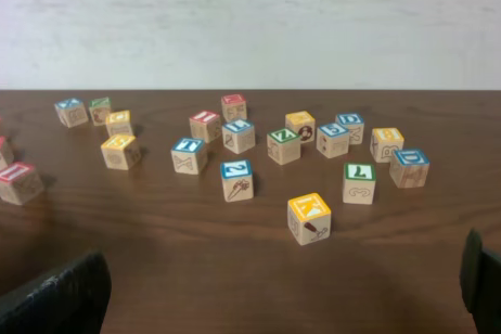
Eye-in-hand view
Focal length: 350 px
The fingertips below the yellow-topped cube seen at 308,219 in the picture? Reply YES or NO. YES
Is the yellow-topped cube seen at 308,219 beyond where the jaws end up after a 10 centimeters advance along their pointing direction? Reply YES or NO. YES
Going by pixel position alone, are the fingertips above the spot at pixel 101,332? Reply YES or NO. YES
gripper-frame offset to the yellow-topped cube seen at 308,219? right 2.2 centimeters, then down 10.3 centimeters, then forward 17.9 centimeters
